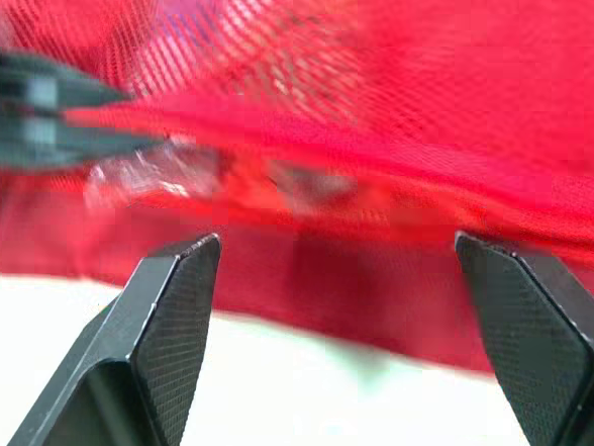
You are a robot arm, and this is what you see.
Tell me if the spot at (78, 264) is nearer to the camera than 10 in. Yes.
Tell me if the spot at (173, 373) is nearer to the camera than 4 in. Yes.
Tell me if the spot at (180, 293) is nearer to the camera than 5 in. Yes.
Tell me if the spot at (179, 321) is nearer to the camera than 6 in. Yes.
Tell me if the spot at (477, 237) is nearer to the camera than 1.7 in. No.
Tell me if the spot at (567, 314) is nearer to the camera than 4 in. Yes.
